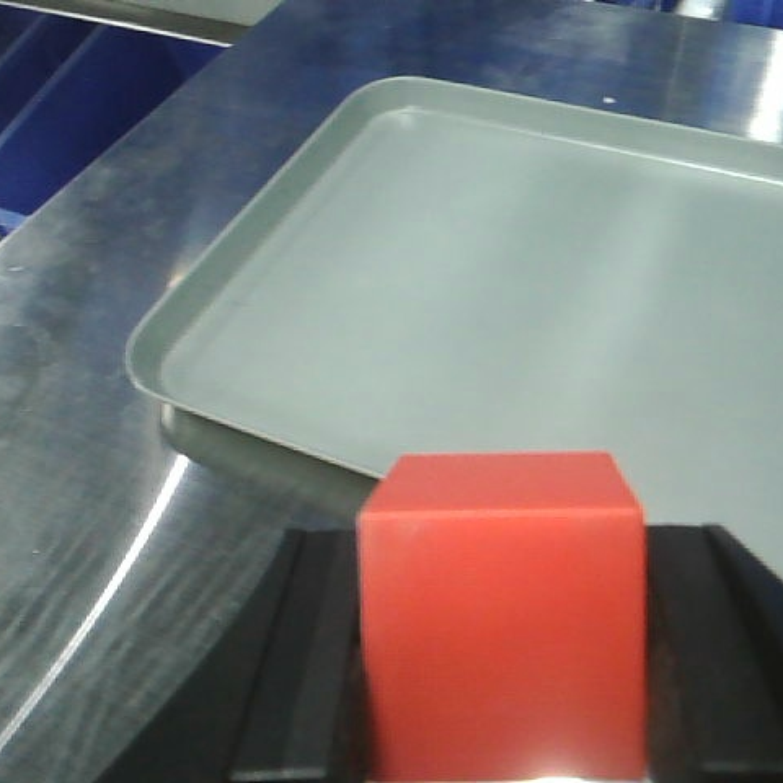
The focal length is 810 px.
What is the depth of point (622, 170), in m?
0.409
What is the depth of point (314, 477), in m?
0.305
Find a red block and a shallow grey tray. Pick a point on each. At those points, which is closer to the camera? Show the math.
Red block: pixel (503, 620), depth ≈ 9.2 cm
Shallow grey tray: pixel (666, 294), depth ≈ 35.2 cm
Comparison: 9.2 < 35.2
Closer: red block
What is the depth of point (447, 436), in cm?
31.4
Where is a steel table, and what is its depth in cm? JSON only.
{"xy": [79, 376], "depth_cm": 34.3}
